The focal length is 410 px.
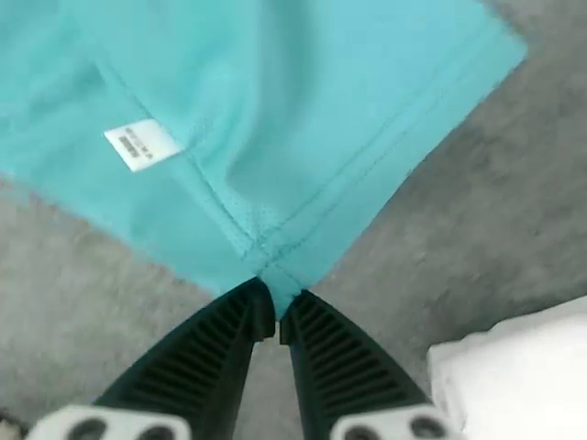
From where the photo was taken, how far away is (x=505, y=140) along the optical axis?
181mm

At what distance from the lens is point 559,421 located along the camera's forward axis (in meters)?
0.201

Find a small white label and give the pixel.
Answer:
(140,143)

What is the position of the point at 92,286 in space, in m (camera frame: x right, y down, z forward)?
(-0.098, 0.031, 0.194)

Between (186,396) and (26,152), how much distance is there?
0.123 meters

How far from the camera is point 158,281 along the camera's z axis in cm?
19.5

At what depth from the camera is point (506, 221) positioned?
0.194 m

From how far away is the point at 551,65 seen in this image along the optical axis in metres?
0.172

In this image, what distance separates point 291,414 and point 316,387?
0.511 feet

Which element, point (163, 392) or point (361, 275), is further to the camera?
point (361, 275)

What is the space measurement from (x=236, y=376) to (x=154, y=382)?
2.2cm

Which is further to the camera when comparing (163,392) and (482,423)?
(482,423)

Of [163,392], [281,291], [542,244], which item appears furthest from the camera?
[542,244]

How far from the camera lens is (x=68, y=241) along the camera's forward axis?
7.34 inches

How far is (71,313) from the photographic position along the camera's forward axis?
0.199m

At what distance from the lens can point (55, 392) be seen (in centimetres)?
21.1

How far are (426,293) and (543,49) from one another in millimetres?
118

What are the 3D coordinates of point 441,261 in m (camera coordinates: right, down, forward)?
(0.067, 0.020, 0.199)
